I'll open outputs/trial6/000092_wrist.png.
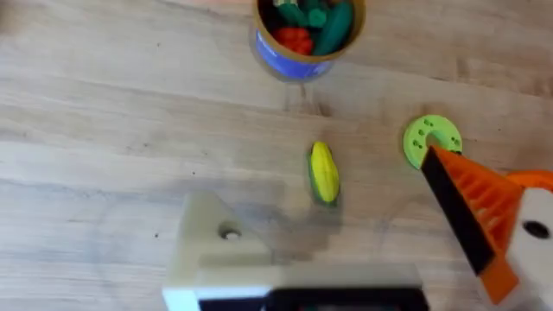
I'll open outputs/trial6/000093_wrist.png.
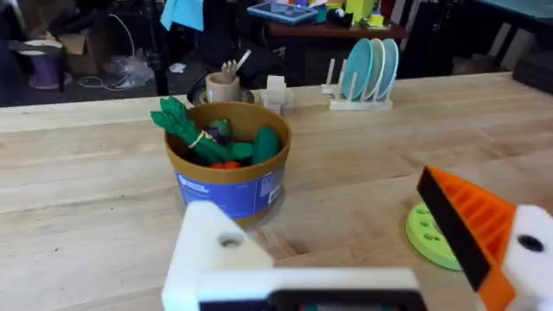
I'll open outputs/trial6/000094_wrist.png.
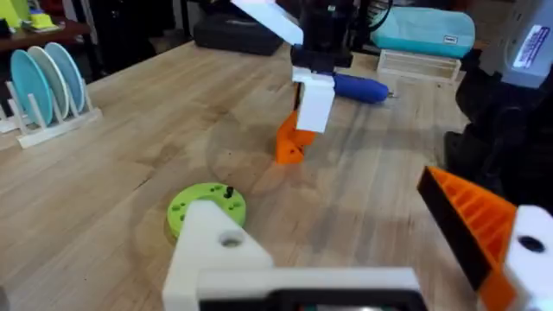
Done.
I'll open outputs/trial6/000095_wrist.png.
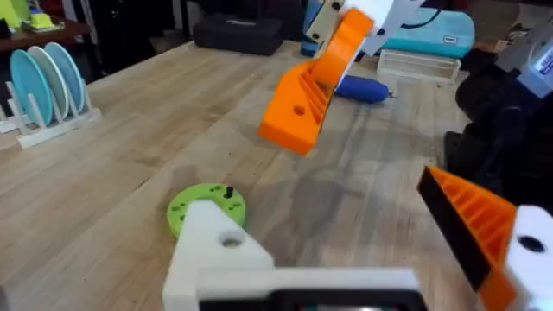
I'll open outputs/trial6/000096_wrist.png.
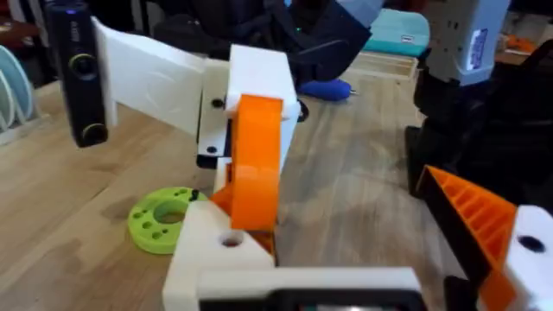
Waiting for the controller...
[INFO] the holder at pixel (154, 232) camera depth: 12.7 in
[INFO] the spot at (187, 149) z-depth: 18.9 in
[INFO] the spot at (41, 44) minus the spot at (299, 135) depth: 69.3 in
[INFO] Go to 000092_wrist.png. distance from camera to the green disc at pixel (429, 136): 19.1 in
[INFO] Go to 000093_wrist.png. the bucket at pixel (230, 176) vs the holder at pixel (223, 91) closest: the bucket
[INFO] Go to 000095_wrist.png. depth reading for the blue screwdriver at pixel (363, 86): 25.0 in
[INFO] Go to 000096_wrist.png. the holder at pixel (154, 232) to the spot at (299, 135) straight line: 11.8 in
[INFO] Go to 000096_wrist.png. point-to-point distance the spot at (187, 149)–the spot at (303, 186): 7.4 in
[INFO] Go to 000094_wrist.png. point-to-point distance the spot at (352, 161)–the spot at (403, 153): 3.7 in
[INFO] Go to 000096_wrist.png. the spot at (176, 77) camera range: 8.8 in
